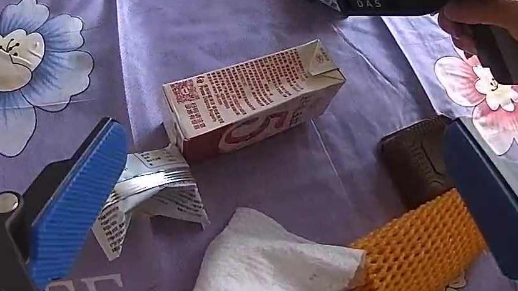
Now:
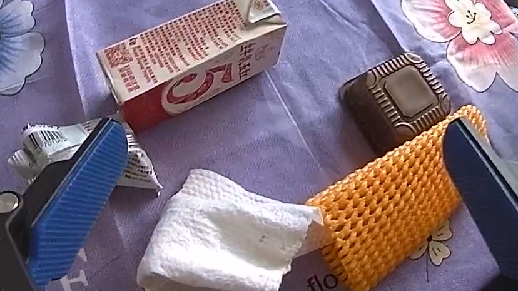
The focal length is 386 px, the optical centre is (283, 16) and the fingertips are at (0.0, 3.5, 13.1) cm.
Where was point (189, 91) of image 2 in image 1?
[245, 133]
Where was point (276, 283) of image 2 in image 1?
out of view
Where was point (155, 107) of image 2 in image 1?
[212, 145]
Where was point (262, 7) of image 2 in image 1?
[322, 61]
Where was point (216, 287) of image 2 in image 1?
out of view
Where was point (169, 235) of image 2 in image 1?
[226, 270]
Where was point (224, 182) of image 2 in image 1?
[269, 222]
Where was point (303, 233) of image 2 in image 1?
[351, 273]
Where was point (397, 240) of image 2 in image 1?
[424, 284]
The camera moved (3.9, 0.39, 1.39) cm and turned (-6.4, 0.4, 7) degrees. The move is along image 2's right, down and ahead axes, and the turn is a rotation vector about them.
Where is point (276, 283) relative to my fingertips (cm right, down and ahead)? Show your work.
Same point in image 1: out of view, so can't triangulate
Estimated depth ≈ 14.0 cm
Right of the camera ≈ -0.3 cm
Down from the camera ≈ 11.7 cm
From the fingertips = (right, down, depth) - fingertips = (-0.3, 11.7, 14.0) - (0.0, 3.5, 13.1) = (-0.3, 8.2, 0.9) cm
Is that point where the fingertips would close? no
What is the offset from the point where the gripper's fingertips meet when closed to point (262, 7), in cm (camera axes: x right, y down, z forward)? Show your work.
Same point in image 1: (322, 61)
Lens distortion: small
Corrected for the turn = (322, 61) rotated by (6.4, -0.4, -7) degrees = (322, 13)
Disparity in x = 322 - 262 = 60 px
Pixels from centre = 322 - 283 = 39 px
Depth = (focal length × move right - pixels from centre × move ahead) / disparity = (386 × 3.9 - 39 × 1.39) / 60 = (1505.4 - 54.21) / 60 = 1451.19 / 60 = 24.2 cm
Right of the camera = (x - centre x) × depth / focal length = (262 - 283) × 24.2 / 386 = -1.3 cm
Down from the camera = (y - centre y) × depth / focal length = (7 - 16) × 24.2 / 386 = -0.6 cm
From the fingertips = (right, down, depth) - fingertips = (-1.3, -0.6, 24.2) - (0.0, 3.5, 13.1) = (-1.3, -4.1, 11.1) cm
Is that point where the fingertips would close? no
